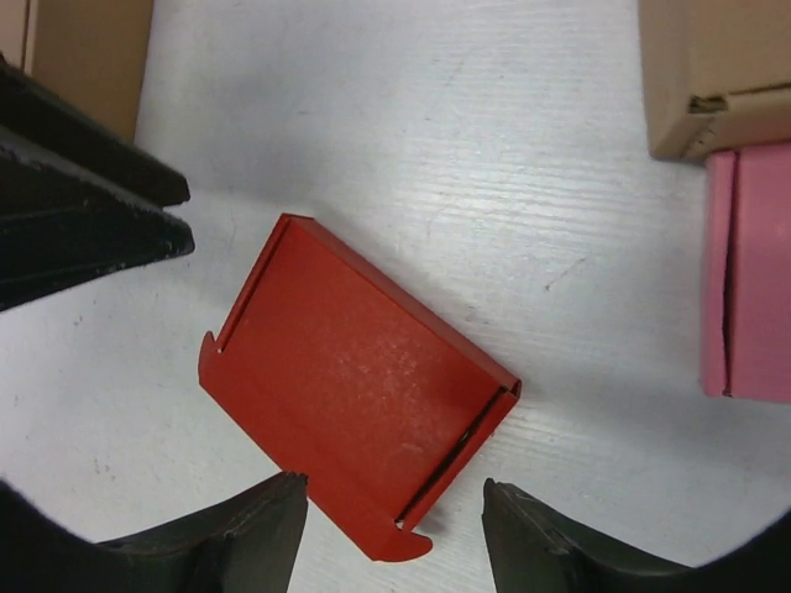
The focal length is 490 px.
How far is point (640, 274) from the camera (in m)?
0.180
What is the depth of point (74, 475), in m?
0.322
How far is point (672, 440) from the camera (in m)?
0.180
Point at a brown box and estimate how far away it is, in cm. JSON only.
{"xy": [714, 54], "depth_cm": 11.6}
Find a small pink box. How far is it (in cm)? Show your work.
Pixel: (745, 357)
Edges: (745, 148), (745, 398)
Span in pixels = 398 - 148 = 250 px
Real span ≈ 7.6 cm
Depth = focal length * real span / span in pixels = 490 * 7.6 / 250 = 14.9 cm
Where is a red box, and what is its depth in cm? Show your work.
Pixel: (359, 389)
Edges: (235, 305), (454, 476)
Span in pixels = sqrt((454 - 235)^2 + (476 - 305)^2) = 278 px
Real span ≈ 12.4 cm
Depth = focal length * real span / span in pixels = 490 * 12.4 / 278 = 21.9 cm
